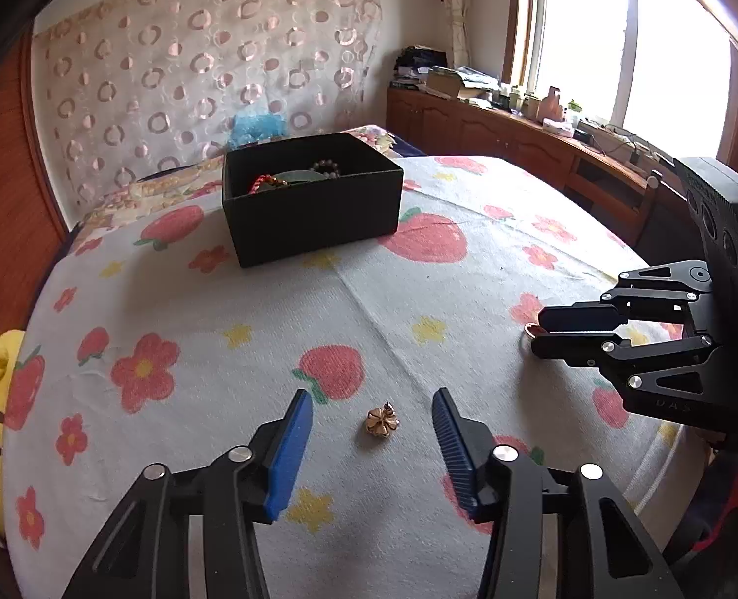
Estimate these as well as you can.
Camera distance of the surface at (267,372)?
Roughly 15.1 centimetres.
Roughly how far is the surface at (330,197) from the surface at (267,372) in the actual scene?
Roughly 12.1 centimetres.
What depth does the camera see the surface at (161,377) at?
It's roughly 14.2 centimetres from the lens.
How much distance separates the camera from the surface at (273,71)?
It's about 150.0 centimetres away.
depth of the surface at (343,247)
It's about 23.0 centimetres away.
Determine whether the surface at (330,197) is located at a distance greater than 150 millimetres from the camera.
yes
